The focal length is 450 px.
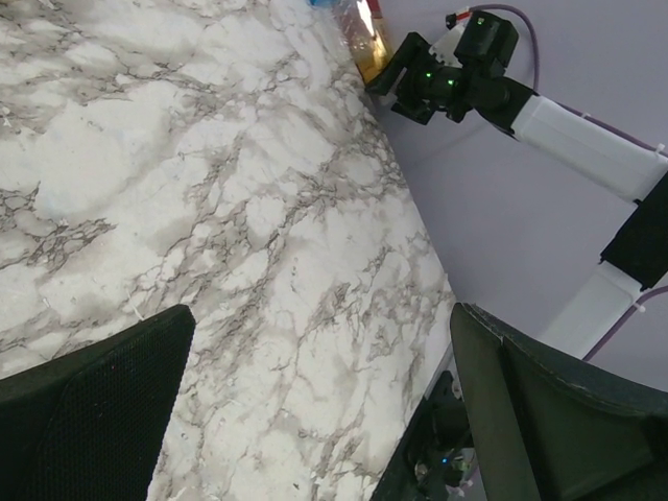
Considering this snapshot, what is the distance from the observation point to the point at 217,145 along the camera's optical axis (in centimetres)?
46.6

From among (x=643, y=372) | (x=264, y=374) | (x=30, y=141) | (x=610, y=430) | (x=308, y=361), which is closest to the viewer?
(x=610, y=430)

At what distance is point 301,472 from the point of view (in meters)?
0.43

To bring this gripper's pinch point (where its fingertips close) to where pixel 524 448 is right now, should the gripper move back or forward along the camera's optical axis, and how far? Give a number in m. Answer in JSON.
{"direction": "back", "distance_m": 0.057}

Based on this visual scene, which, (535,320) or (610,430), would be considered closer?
(610,430)

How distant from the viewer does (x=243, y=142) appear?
499 millimetres

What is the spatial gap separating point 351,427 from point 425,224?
46.9 centimetres

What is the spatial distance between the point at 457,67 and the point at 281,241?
1.164 feet

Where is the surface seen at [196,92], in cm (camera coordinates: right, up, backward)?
(-14.0, 16.1, -46.4)

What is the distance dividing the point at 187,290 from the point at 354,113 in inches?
17.82

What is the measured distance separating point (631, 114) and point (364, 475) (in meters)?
0.63

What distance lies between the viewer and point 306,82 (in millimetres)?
637

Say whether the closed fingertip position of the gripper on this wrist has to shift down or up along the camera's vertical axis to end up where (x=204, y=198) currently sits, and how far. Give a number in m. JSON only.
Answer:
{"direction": "up", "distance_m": 0.069}

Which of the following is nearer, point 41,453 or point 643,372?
point 41,453

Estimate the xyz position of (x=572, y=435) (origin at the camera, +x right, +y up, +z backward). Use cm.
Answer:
(4.0, -3.1, -7.4)

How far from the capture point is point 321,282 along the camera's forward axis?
1.774ft

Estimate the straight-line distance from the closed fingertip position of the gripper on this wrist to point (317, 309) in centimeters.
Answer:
37.4

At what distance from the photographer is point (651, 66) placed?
0.63 meters

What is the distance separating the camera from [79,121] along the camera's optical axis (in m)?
0.35

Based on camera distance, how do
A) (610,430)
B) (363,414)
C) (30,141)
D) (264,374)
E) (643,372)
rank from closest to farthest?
1. (610,430)
2. (30,141)
3. (264,374)
4. (363,414)
5. (643,372)

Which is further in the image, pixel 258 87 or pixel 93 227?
pixel 258 87

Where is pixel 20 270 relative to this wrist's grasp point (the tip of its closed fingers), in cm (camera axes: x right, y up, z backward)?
(-19.8, 0.7, -14.4)

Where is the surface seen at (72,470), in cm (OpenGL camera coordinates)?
(-4.8, -4.0, -8.3)

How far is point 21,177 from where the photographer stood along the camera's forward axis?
0.31m

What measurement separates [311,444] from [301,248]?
21.1cm

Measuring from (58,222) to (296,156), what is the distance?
307 mm

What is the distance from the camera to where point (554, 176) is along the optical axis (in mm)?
738
